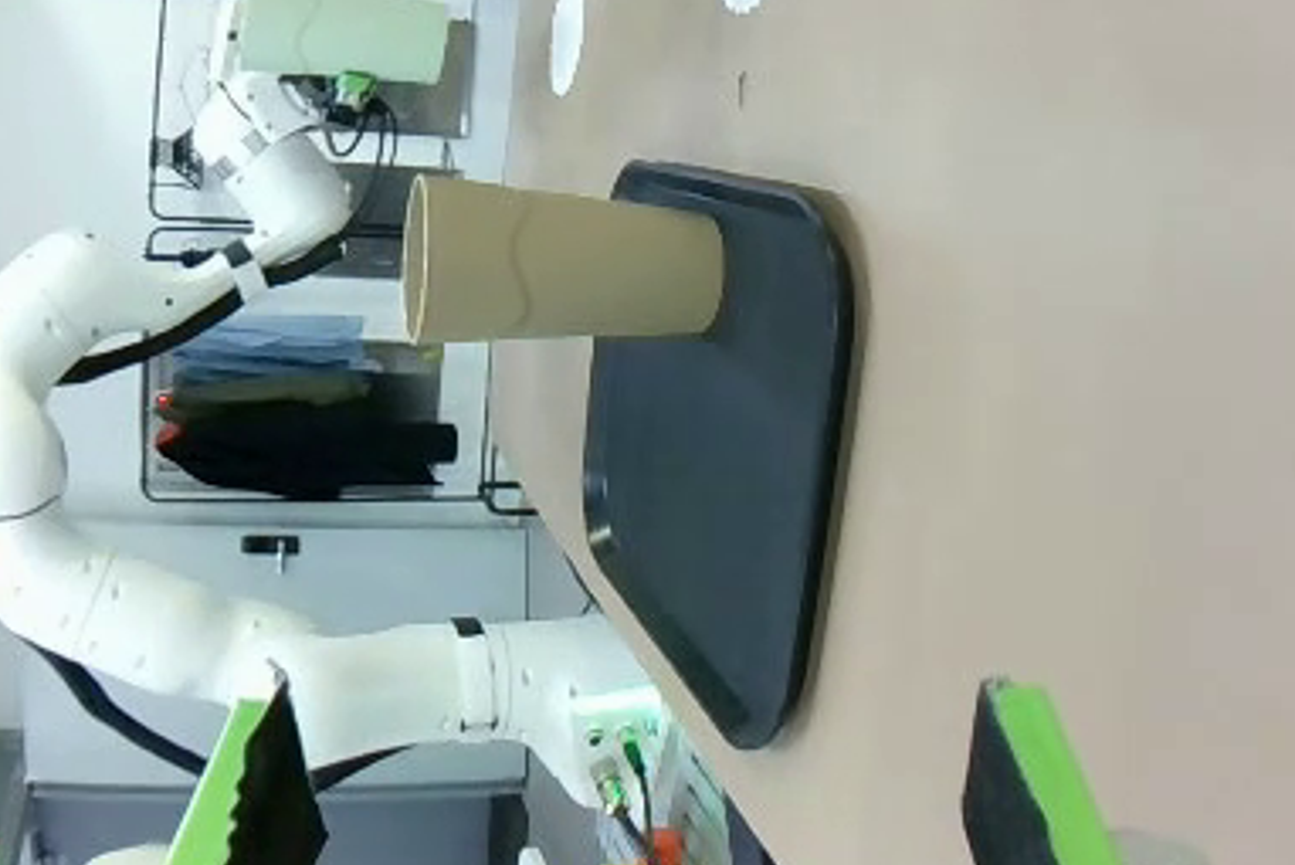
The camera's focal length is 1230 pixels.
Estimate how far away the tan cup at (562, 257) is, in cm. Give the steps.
True size: about 7.1 cm
Edges: (562, 195), (562, 337)
Apparent size = 337 - 195 = 142 px
Depth = focal length * true size / apparent size = 1230 * 7.1 / 142 = 61.5 cm
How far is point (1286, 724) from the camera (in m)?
0.267
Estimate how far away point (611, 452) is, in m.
0.799
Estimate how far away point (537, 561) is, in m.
4.659
